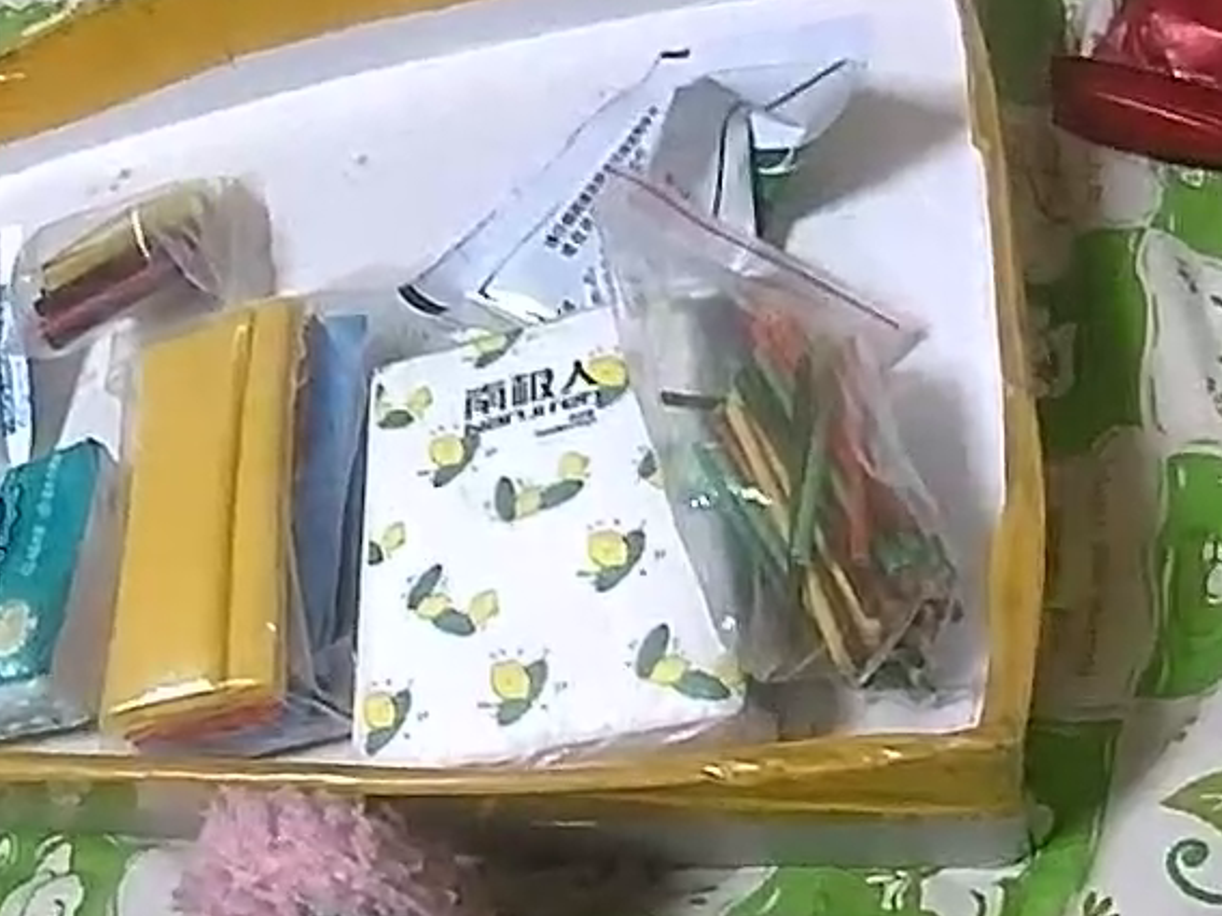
Question: Is the yellow box at (356, 14) closer to the image's left edge than to its right edge?
Answer: Yes

Question: Pushing the yellow box at (356, 14) rightward: does that bring it nearer the image centre?
Answer: Yes

